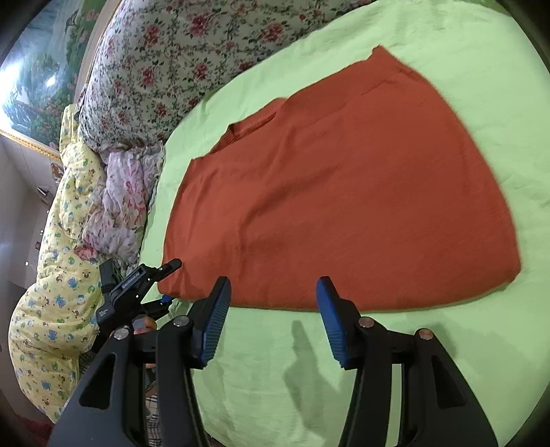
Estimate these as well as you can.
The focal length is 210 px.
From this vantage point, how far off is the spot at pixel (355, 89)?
19.4 cm

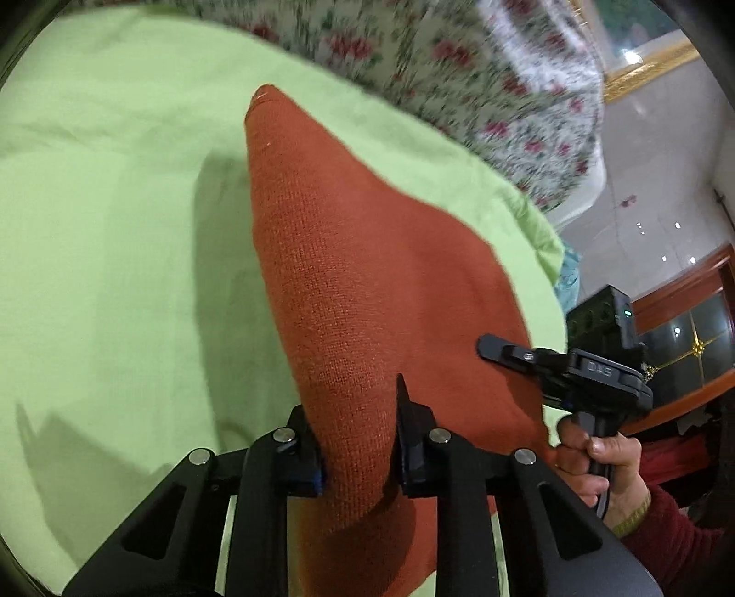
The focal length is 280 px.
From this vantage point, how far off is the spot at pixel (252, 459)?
6.6 cm

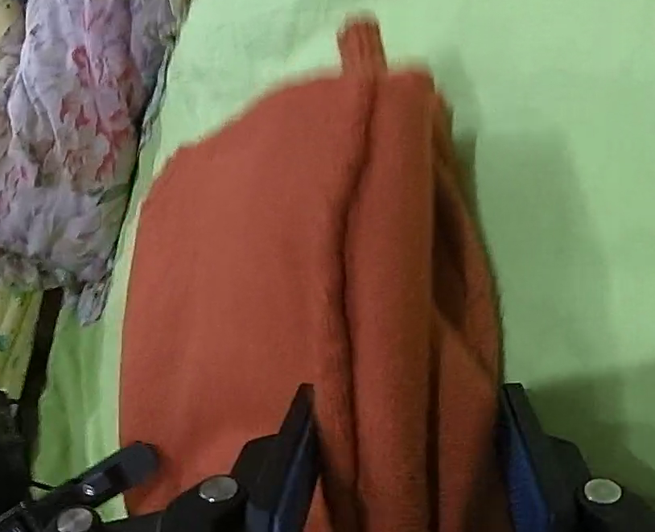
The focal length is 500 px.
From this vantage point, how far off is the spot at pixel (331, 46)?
20.7 cm

